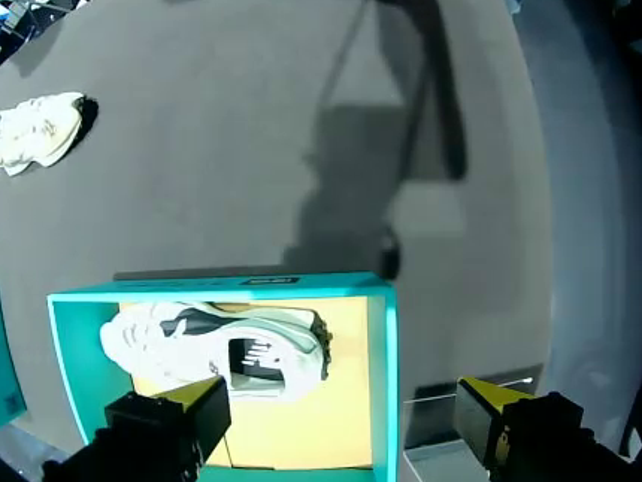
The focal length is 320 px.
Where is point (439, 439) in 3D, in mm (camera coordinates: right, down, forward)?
(169, 291, 373)

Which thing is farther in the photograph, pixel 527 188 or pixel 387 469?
pixel 527 188

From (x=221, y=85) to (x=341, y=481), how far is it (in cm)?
56.8

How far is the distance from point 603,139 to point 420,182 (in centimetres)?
38.4

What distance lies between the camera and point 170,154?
390 millimetres

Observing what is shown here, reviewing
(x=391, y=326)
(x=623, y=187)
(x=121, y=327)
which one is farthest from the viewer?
(x=623, y=187)

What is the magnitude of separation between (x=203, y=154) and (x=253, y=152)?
0.069 m

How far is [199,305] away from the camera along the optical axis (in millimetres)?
335

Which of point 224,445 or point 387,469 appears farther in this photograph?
point 224,445

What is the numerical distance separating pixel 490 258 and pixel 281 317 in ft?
0.911

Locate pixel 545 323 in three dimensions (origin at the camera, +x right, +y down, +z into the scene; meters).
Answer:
(0.331, 0.117, 0.370)

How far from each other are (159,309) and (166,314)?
1.3cm

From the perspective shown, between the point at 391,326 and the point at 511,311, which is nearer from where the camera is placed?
the point at 391,326

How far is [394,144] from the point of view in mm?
380

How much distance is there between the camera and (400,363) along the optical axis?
1.240ft

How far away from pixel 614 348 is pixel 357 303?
1.635 feet

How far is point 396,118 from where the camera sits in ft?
1.247

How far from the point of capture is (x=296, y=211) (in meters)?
0.383

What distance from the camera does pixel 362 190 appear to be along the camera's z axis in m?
0.381

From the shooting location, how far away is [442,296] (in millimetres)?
376

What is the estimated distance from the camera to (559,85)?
37.2 centimetres

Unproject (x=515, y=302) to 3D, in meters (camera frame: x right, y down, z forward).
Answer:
(0.269, 0.081, 0.373)

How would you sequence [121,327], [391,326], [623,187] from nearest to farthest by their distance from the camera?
[391,326], [121,327], [623,187]
